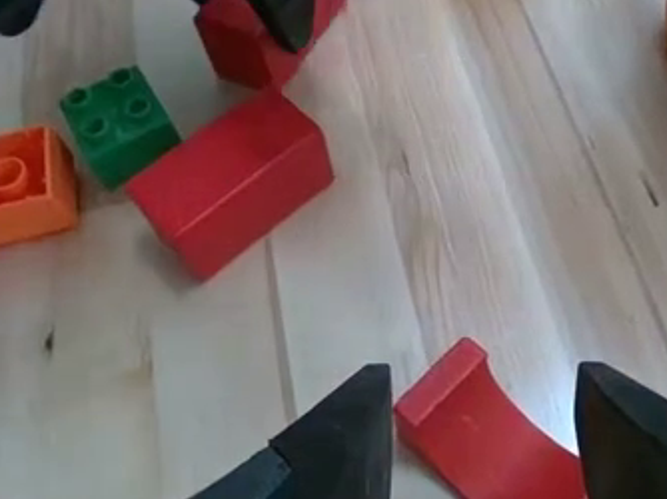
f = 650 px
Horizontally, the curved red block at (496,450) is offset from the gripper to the right.
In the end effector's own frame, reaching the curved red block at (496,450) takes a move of 1.3 cm to the right, 5.4 cm down and 6.3 cm forward.
